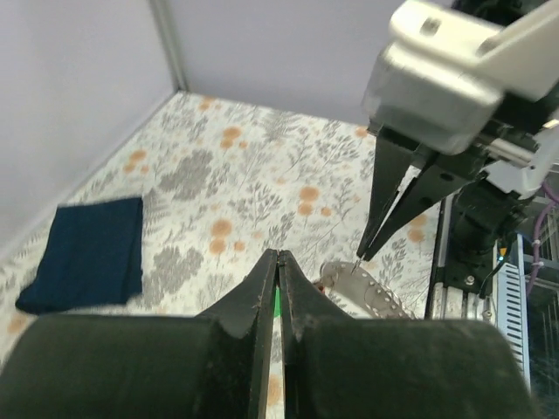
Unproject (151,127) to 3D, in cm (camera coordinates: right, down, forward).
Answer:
(-32.2, -21.4, 83.4)

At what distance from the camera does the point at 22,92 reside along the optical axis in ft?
1.894

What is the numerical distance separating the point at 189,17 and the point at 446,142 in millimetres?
865

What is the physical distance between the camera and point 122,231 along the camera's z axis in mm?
604

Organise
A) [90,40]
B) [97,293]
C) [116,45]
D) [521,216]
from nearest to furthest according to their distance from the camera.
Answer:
[521,216] < [97,293] < [90,40] < [116,45]

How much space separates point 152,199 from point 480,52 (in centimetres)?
66.2

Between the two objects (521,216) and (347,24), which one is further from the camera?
(347,24)

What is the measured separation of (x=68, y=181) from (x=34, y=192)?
7.6 cm

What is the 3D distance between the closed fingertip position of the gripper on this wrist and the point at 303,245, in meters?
0.448

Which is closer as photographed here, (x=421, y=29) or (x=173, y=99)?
(x=421, y=29)

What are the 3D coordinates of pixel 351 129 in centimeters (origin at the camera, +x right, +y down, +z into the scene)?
(16.2, -19.8, 79.2)

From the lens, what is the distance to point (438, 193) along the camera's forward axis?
18.8cm

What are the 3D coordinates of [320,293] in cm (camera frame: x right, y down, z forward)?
(1.1, 2.2, 9.5)

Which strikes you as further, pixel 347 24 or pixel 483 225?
pixel 347 24

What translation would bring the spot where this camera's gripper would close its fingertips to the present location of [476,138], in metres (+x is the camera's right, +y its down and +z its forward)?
(0.092, -0.053, 0.004)

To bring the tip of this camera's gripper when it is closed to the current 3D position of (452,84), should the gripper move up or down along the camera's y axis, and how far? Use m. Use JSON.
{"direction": "up", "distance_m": 0.059}

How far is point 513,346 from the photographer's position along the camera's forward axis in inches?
18.52

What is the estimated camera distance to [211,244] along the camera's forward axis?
0.605m

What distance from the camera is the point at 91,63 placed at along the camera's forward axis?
688mm

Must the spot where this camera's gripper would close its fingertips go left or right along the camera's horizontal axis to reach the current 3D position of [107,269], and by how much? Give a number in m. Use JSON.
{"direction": "left", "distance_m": 0.282}

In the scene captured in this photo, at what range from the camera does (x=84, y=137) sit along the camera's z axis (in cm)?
71.7

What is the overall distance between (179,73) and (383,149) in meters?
0.893

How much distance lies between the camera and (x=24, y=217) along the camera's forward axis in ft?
2.094

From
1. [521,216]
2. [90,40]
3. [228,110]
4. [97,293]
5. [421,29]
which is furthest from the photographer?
[228,110]

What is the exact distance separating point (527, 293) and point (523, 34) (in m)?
0.554

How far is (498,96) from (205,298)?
0.509 metres

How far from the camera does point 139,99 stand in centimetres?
84.1
